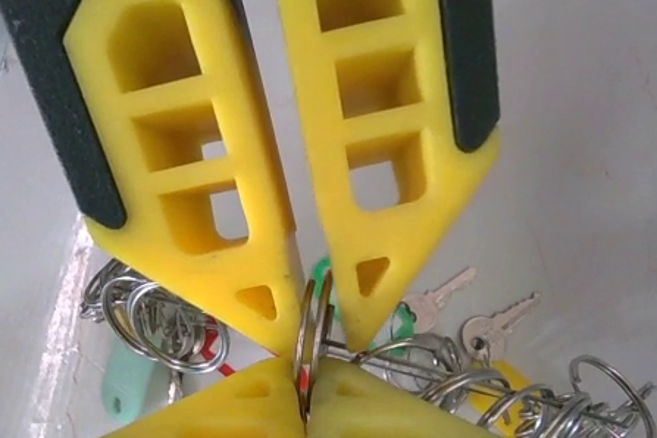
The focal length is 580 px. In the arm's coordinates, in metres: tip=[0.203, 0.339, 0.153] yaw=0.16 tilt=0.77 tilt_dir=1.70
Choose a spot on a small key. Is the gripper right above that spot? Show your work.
Small key: pixel (425, 304)
Going straight down, the gripper lands at: (292, 374)
Error right in the picture: about 0.054 m
Error up in the picture: about 0.028 m
Picture right, in the arm's axes = (cos(yaw), sin(yaw)) = (cos(0.16), sin(0.16)) = (0.987, 0.159)
Picture up, in the arm's axes = (-sin(yaw), cos(yaw)) = (-0.159, 0.987)
Move = error right * picture right + error up * picture up = 0.054 * (0.987, 0.159) + 0.028 * (-0.159, 0.987) = (0.049, 0.036) m
Goal = tip + move = (0.203, 0.339) + (0.049, 0.036) = (0.252, 0.375) m
Distance to move = sqrt(0.049^2 + 0.036^2) = 0.061 m
Lined up (within 0.02 m)? 0.061 >= 0.02, so no
